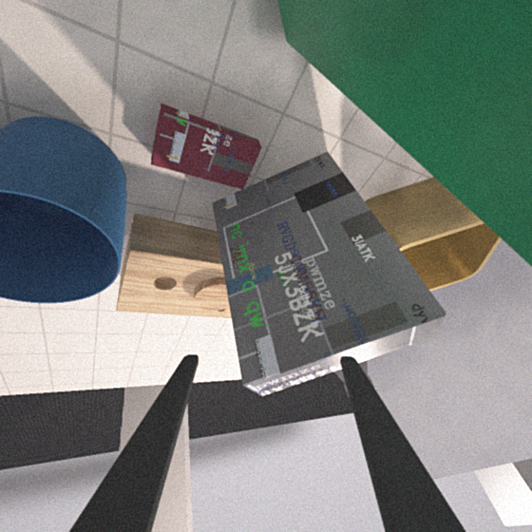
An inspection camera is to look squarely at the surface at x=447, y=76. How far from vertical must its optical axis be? ~90 deg
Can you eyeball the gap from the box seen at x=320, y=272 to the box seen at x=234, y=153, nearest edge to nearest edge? ~0.8 cm
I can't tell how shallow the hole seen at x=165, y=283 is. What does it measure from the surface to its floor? ~1.2 cm
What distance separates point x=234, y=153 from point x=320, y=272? ~10.0 cm
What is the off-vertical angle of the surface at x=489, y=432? ~0 deg
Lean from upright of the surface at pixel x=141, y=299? ~90 deg
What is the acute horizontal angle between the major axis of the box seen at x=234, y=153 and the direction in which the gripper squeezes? ~26 deg
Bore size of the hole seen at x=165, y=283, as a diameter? ~1.8 cm
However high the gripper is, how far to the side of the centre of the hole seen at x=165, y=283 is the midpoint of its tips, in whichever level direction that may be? ~9.2 cm
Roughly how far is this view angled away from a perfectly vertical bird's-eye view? ~51 deg
